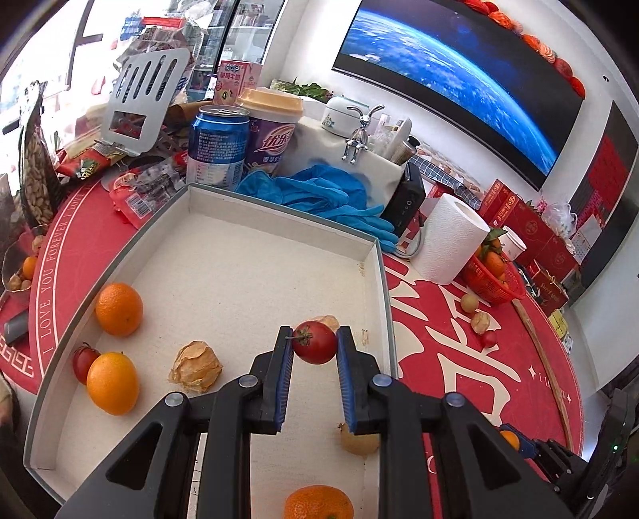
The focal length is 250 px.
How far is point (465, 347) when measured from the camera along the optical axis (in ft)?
0.767

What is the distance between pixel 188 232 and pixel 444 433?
24.5 cm

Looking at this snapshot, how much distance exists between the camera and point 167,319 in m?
0.153

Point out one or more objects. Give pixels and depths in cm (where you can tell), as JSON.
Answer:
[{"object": "mandarin", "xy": [318, 502]}, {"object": "small red tomato", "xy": [316, 342], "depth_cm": 10.6}, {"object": "husked physalis", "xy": [196, 366], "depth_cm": 11.7}, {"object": "shallow white tray", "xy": [256, 208], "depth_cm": 23.5}]

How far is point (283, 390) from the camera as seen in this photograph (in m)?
0.079

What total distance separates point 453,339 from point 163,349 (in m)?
0.278

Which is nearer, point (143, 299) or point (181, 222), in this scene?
point (143, 299)

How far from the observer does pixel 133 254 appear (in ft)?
0.502

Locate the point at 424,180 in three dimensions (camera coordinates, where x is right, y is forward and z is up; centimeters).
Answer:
(72.3, 140.2, 60.3)

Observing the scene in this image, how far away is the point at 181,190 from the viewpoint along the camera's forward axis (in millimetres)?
206

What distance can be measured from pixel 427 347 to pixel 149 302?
0.826ft

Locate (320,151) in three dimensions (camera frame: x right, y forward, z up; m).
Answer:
(0.009, 0.286, 0.155)

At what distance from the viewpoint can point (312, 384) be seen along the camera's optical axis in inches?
6.20

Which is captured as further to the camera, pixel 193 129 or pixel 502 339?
pixel 502 339

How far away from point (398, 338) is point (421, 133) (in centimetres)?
187.0

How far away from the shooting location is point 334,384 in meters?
0.162

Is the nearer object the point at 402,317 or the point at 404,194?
the point at 402,317

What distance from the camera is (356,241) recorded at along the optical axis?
0.821 ft
